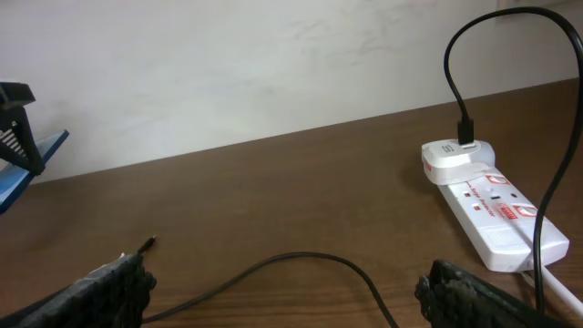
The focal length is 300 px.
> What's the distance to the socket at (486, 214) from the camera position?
284 millimeters
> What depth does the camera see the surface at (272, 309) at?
280 millimeters
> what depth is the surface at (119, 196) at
569 millimeters
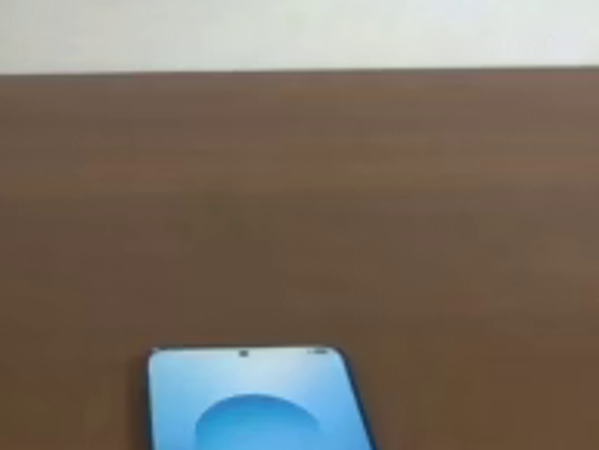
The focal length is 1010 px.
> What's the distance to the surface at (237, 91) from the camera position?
612 millimeters
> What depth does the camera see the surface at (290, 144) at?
557 millimeters
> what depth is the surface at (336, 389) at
374 millimeters
